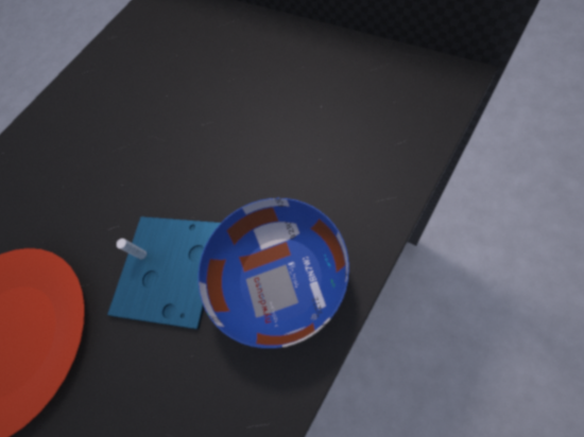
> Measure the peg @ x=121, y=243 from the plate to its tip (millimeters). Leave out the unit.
50
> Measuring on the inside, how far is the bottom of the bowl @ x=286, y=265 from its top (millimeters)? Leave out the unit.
55
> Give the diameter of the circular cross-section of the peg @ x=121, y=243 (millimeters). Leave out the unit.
14
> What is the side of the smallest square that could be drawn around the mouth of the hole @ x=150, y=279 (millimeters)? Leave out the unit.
26
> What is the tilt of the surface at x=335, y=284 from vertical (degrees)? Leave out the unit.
41
